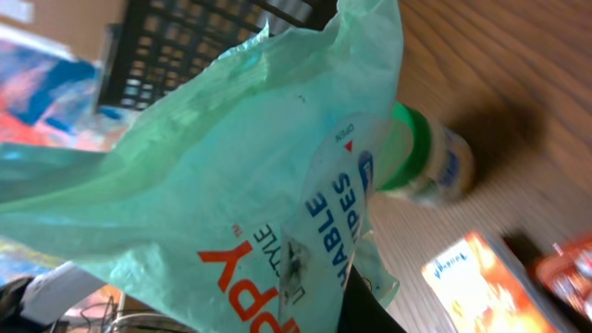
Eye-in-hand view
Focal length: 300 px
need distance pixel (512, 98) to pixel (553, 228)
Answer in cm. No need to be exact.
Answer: ~10 cm
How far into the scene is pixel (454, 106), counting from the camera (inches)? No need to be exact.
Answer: ~10 in
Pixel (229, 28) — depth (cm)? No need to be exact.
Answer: ~42 cm
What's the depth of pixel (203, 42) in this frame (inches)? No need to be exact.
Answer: ~17 in
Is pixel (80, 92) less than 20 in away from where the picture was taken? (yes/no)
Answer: no
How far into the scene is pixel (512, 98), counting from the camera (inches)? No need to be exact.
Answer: ~9 in
